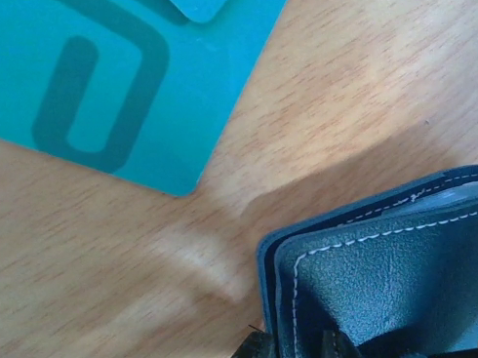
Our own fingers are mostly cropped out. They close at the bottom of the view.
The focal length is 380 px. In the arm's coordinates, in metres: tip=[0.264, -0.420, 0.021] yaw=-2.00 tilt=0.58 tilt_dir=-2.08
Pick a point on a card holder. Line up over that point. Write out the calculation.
Card holder: pixel (393, 268)
Where the gripper would land: (297, 351)
Error right in the picture ≈ 0.024 m
Error up in the picture ≈ 0.020 m
Picture right, in the arm's axes = (cos(yaw), sin(yaw)) = (cos(-2.00), sin(-2.00)) = (-0.416, -0.909)
Picture up, in the arm's axes = (-sin(yaw), cos(yaw)) = (0.909, -0.416)
Move = error right * picture right + error up * picture up = 0.024 * (-0.416, -0.909) + 0.020 * (0.909, -0.416) = (0.008, -0.030) m
New position = tip + move = (0.264, -0.420) + (0.008, -0.030) = (0.272, -0.450) m
Length of the move = sqrt(0.008^2 + (-0.030)^2) = 0.031 m
Lined up before moving (within 0.02 m)? 0.031 >= 0.02, so no
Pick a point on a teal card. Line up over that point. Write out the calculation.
Teal card: pixel (118, 80)
Where the gripper would land: (297, 351)
Error right in the picture ≈ -0.027 m
Error up in the picture ≈ 0.066 m
Picture right, in the arm's axes = (cos(yaw), sin(yaw)) = (cos(-2.00), sin(-2.00)) = (-0.416, -0.909)
Picture up, in the arm's axes = (-sin(yaw), cos(yaw)) = (0.909, -0.416)
Move = error right * picture right + error up * picture up = -0.027 * (-0.416, -0.909) + 0.066 * (0.909, -0.416) = (0.071, -0.003) m
New position = tip + move = (0.264, -0.420) + (0.071, -0.003) = (0.335, -0.423) m
Length of the move = sqrt(0.071^2 + (-0.003)^2) = 0.071 m
Lined up before moving (within 0.02 m)? 0.071 >= 0.02, so no
